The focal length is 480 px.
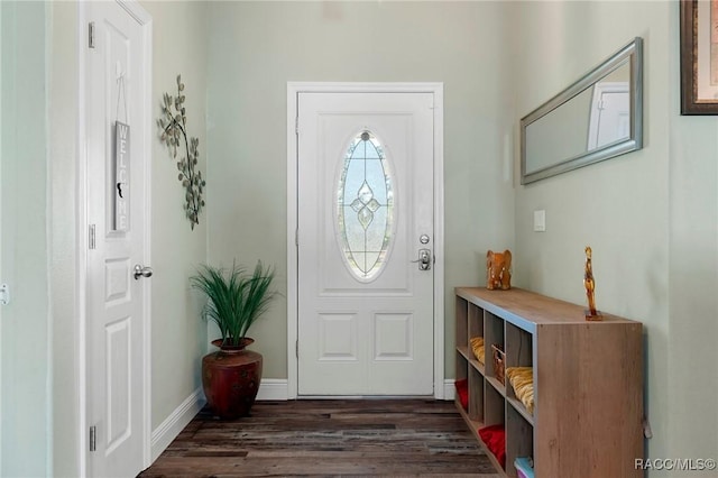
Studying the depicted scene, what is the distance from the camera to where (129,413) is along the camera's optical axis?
2.16 metres

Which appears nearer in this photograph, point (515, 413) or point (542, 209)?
point (515, 413)

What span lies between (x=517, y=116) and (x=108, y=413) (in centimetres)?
286

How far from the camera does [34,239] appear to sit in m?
1.58

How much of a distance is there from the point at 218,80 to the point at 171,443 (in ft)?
7.44

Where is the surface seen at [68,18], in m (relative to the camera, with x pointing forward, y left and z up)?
(1.67, 1.02, 0.77)

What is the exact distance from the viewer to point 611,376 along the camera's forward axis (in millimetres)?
1729

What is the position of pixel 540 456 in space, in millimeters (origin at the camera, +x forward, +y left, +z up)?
(1721, -654, -784)

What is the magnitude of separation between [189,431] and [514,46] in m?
3.16

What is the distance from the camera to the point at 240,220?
3217 millimetres

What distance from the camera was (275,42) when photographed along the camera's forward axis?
10.5ft

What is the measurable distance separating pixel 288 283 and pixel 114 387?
4.41ft

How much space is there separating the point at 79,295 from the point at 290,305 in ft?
5.18

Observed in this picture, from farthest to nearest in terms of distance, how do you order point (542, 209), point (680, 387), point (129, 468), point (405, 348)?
point (405, 348) > point (542, 209) > point (129, 468) > point (680, 387)

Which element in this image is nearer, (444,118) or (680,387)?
(680,387)

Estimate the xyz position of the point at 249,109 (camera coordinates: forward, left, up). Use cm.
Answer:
(322, 74, 88)

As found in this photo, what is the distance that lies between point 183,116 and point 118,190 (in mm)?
889

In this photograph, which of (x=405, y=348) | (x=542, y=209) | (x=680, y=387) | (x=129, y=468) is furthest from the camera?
(x=405, y=348)

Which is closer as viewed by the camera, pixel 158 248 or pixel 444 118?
pixel 158 248

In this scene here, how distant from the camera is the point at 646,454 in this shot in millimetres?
1757

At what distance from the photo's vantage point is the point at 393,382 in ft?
10.6

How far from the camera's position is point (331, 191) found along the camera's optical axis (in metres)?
3.23

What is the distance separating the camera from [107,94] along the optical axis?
1.98 m
